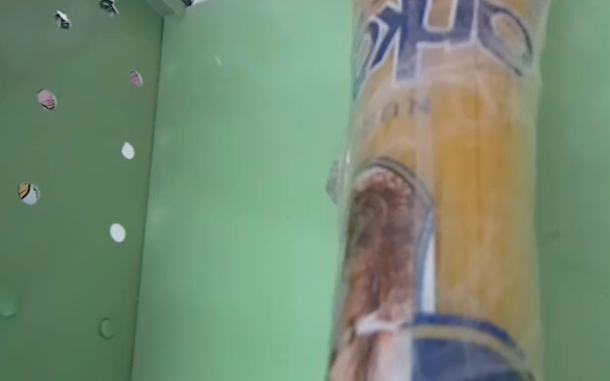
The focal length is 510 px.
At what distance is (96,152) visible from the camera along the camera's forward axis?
18.6 centimetres

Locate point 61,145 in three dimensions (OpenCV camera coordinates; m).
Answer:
(-0.070, -0.012, 0.175)

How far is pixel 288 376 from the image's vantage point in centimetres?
14.5

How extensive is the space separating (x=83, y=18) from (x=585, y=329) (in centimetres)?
18.5

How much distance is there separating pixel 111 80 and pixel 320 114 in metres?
0.08

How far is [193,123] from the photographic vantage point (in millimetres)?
205

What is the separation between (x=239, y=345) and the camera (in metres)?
0.16

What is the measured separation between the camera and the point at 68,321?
15.9cm

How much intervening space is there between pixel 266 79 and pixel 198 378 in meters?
0.10

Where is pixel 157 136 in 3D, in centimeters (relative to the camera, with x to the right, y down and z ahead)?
(-5.2, -1.8, 21.0)

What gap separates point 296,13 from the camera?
0.20 m

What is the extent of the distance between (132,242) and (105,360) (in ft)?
0.12

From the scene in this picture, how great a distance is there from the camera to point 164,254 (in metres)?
0.18

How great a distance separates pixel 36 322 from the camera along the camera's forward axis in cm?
15.1

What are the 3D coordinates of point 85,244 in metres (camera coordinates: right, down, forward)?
(-0.063, 0.016, 0.171)

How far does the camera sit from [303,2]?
0.20 meters
